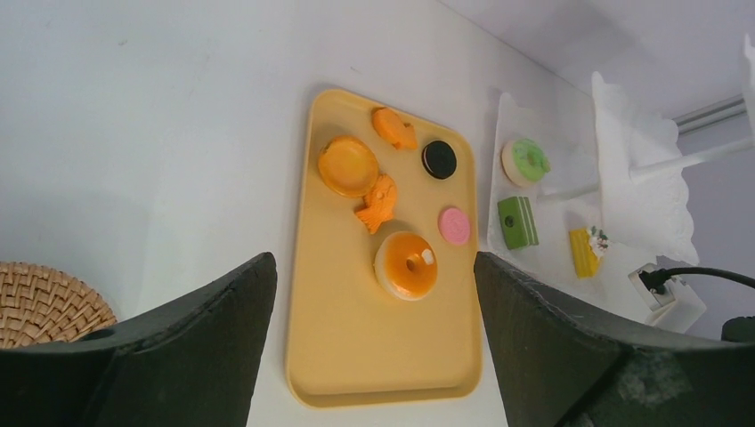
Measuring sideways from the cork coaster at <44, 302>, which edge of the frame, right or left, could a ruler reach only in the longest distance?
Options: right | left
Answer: right
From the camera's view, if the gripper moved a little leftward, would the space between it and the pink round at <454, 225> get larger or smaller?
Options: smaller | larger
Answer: larger
